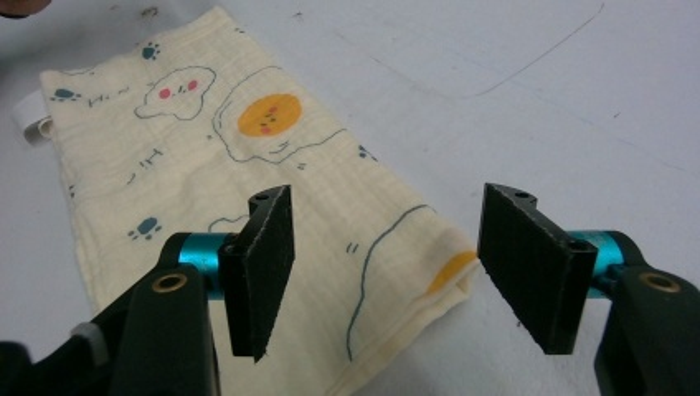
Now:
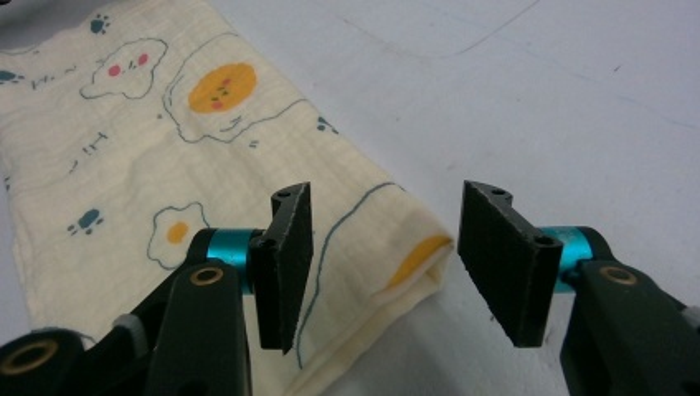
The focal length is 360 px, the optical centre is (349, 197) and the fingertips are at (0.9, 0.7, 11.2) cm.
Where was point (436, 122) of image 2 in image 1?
[460, 155]
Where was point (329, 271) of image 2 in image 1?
[373, 279]
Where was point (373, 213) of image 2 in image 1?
[410, 231]
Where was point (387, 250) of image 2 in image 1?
[424, 263]
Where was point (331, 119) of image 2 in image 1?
[368, 148]
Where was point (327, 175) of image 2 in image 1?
[369, 197]
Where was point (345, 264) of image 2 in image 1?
[387, 274]
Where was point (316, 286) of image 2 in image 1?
[361, 291]
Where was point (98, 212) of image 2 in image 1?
[155, 220]
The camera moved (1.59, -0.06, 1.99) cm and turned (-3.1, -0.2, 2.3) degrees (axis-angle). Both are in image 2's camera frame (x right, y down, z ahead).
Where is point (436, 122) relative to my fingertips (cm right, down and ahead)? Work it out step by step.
In image 1: (460, 155)
Lens distortion: small
With the camera's turn undone = (460, 155) rotated by (3.1, 0.2, -2.3) degrees = (460, 131)
Shift in x = 460 - 436 = 24 px
Pixels from centre = 460 - 349 = 111 px
Depth = (focal length × move right - pixels from centre × move ahead) / shift = (360 × 1.59 - 111 × 1.99) / 24 = (572.4 - 220.89) / 24 = 351.51 / 24 = 14.6 cm
Right of the camera = (x - centre x) × depth / focal length = (436 - 349) × 14.6 / 360 = 3.5 cm
Down from the camera = (y - centre y) × depth / focal length = (122 - 197) × 14.6 / 360 = -3.0 cm
Offset = (right, down, depth) - fingertips = (3.5, -3.0, 14.6) - (0.9, 0.7, 11.2) = (2.6, -3.7, 3.4) cm
If I closed now, would that point be between the fingertips? no
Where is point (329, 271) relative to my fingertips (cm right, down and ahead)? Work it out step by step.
In image 1: (373, 279)
Lens distortion: small
With the camera's turn undone = (373, 279) rotated by (3.1, 0.2, -2.3) degrees = (377, 258)
Shift in x = 377 - 329 = 48 px
Pixels from centre = 377 - 349 = 28 px
Depth = (focal length × move right - pixels from centre × move ahead) / shift = (360 × 1.59 - 28 × 1.99) / 48 = (572.4 - 55.72) / 48 = 516.68 / 48 = 10.8 cm
Right of the camera = (x - centre x) × depth / focal length = (329 - 349) × 10.8 / 360 = -0.6 cm
Down from the camera = (y - centre y) × depth / focal length = (271 - 197) × 10.8 / 360 = 2.2 cm
Offset = (right, down, depth) - fingertips = (-0.6, 2.2, 10.8) - (0.9, 0.7, 11.2) = (-1.5, 1.5, -0.4) cm
If I closed now, would that point be between the fingertips? maybe
